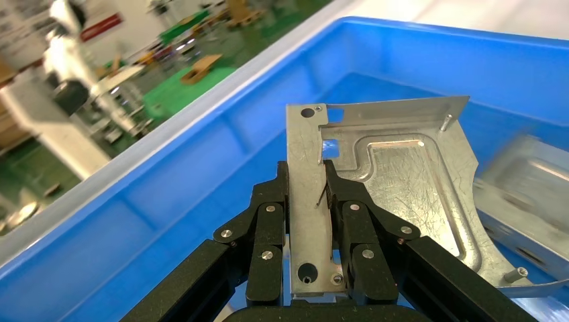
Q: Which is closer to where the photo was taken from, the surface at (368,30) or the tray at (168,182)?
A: tray at (168,182)
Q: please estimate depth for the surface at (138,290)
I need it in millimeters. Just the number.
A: 248
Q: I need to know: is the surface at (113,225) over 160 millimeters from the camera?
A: yes
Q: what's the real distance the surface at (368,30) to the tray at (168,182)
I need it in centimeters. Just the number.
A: 28.7
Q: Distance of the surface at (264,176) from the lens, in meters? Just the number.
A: 0.306
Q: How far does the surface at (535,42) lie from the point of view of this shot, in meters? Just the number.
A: 0.249
